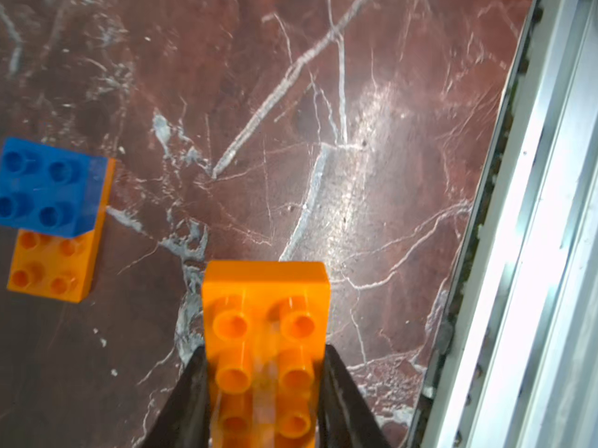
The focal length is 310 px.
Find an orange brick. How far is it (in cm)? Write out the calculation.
Location: (267, 303)
Edge pixels: (207, 361), (321, 361)
Size in pixels = 321 - 207 = 114 px
Actual size ≈ 2.8 cm
Distance = focal length * actual size / size in pixels = 310 * 2.8 / 114 = 7.6 cm
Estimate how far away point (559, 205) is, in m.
0.18
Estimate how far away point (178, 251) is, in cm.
15.6
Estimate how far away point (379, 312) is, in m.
0.17
